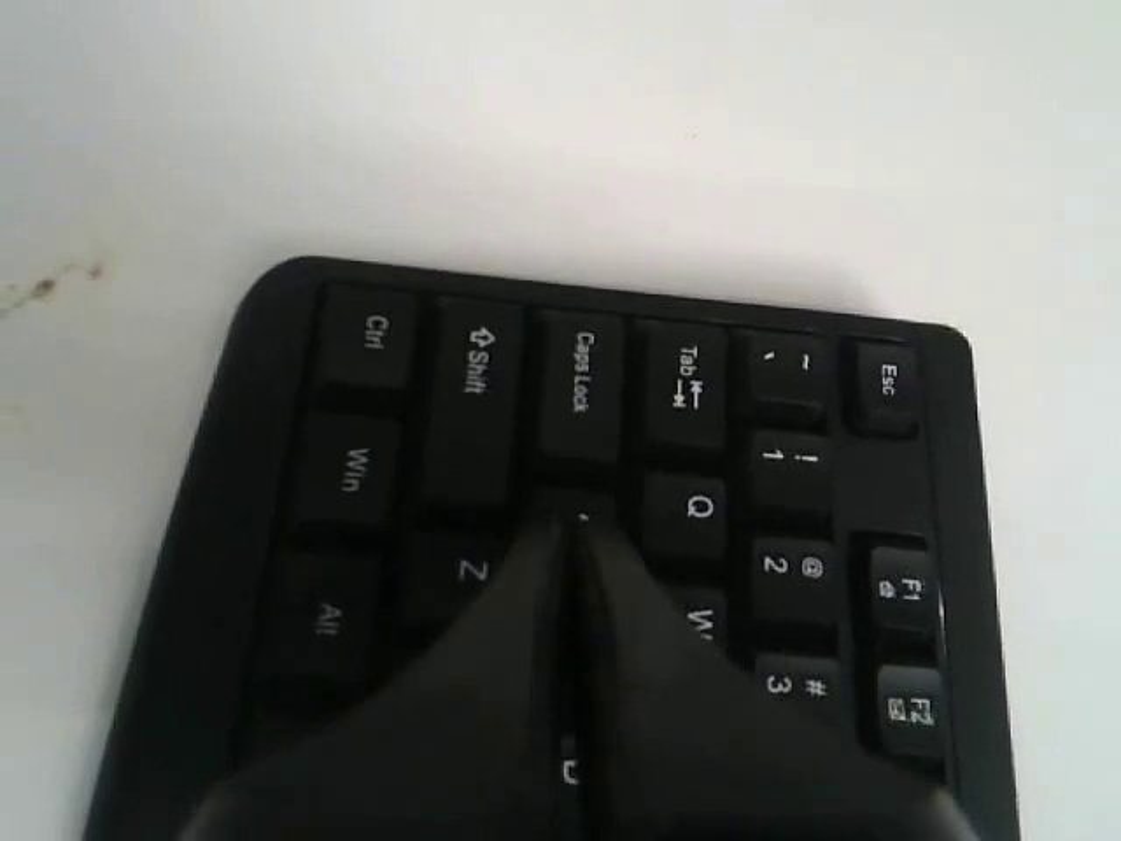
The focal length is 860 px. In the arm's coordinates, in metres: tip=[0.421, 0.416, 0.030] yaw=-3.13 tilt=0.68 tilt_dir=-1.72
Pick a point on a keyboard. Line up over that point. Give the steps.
Keyboard: at (783, 456)
Where the gripper would land: (534, 635)
Error right in the picture ≈ 0.042 m
Error up in the picture ≈ 0.032 m
Picture right, in the arm's axes = (cos(yaw), sin(yaw)) = (cos(-3.13), sin(-3.13)) = (-1.000, -0.012)
Picture up, in the arm's axes = (-sin(yaw), cos(yaw)) = (0.012, -1.000)
Move = error right × picture right + error up × picture up = 0.042 × (-1.000, -0.012) + 0.032 × (0.012, -1.000) = (-0.042, -0.033) m
New position = tip + move = (0.421, 0.416) + (-0.042, -0.033) = (0.379, 0.383) m
Distance to move = √((-0.042)² + (-0.033)²) = 0.053 m
Already lined up (within 0.02 m)? 0.053 ≥ 0.02, so no
